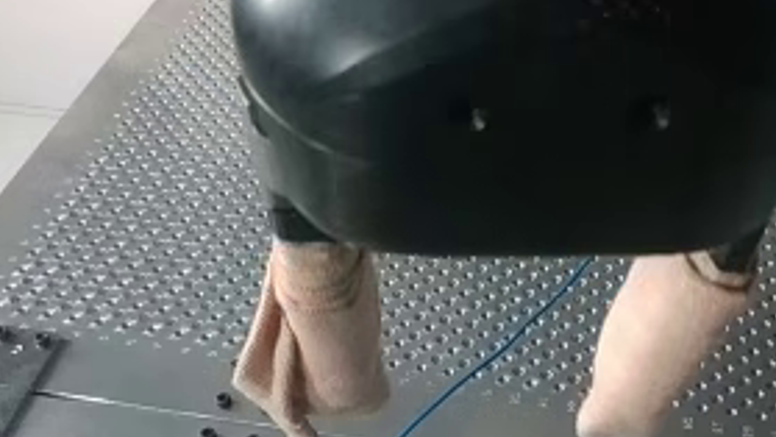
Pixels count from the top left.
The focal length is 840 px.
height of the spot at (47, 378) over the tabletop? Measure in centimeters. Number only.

0.0

